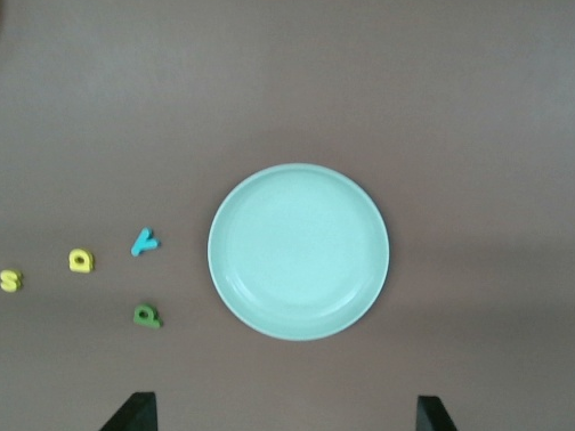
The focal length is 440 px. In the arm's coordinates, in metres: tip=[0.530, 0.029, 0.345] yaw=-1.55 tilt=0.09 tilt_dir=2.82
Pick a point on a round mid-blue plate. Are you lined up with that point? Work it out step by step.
Round mid-blue plate: pixel (298, 242)
Where the gripper would land: (316, 237)
Offset right in the picture ≈ -0.021 m
Offset up in the picture ≈ -0.006 m
Picture right, in the arm's axes = (cos(yaw), sin(yaw)) = (cos(-1.55), sin(-1.55)) = (0.021, -1.000)
Picture up, in the arm's axes = (-sin(yaw), cos(yaw)) = (1.000, 0.021)
Move = offset right × picture right + offset up × picture up = -0.021 × (0.021, -1.000) + (-0.006) × (1.000, 0.021) = (-0.006, 0.021) m
Target = tip + move = (0.530, 0.029) + (-0.006, 0.021) = (0.524, 0.050) m
Distance to move = √((-0.006)² + 0.021²) = 0.022 m
Lined up (within 0.02 m)? 0.022 ≥ 0.02, so no
